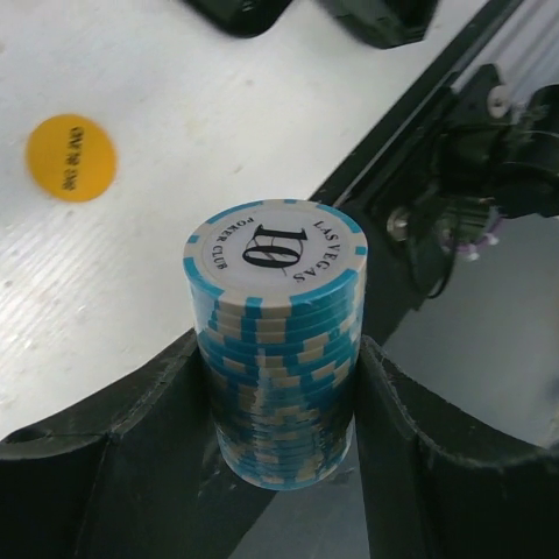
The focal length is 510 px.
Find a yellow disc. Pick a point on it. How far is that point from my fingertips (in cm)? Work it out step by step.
Where the fingertips would meet: pixel (282, 343), depth: about 14.9 cm
Yellow disc: pixel (71, 157), depth: about 28.0 cm
Forward = object depth - fingertip depth = 28.0 - 14.9 = 13.1 cm
Right of the fingertips: about -12.2 cm
Down from the fingertips: about -8.8 cm
Distance = sqrt(forward^2 + right^2 + down^2) = sqrt(13.1^2 + (-12.2)^2 + (-8.8)^2) = 19.9 cm
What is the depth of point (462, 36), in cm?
43.9
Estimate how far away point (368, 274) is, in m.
0.43
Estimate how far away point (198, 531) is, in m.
0.39
